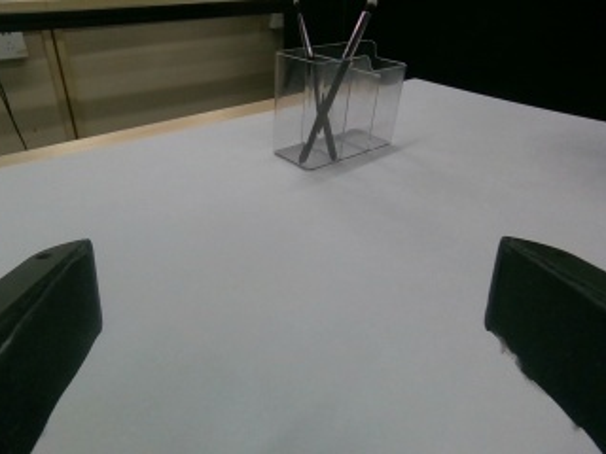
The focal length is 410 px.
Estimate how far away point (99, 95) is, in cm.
144.5
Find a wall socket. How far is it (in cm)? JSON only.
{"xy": [4, 44], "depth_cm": 121.3}
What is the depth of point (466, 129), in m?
0.49
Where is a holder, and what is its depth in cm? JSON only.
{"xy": [356, 131], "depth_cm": 41.0}
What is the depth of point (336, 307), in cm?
24.2
